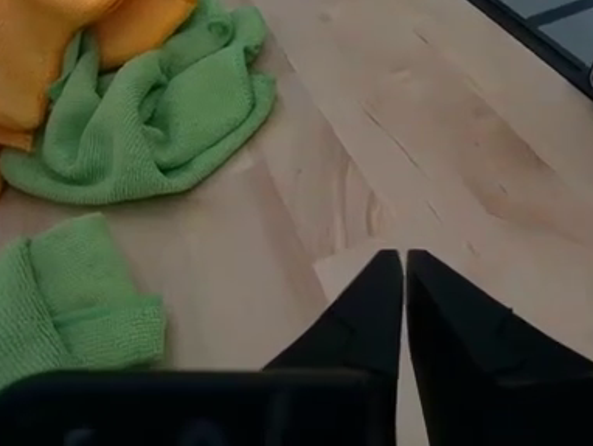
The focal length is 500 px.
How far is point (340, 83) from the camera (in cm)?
34.0
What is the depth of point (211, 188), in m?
0.286
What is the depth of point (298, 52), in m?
0.369
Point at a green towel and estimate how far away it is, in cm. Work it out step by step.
Pixel: (149, 123)
Opposite edges: (1, 173), (256, 54)
Size in pixels = sqrt((256 - 1)**2 + (173 - 54)**2) = 281 px
Real size ~ 17.2 cm
Distance from the camera = focal length * real size / size in pixels = 500 * 17.2 / 281 = 30.6 cm
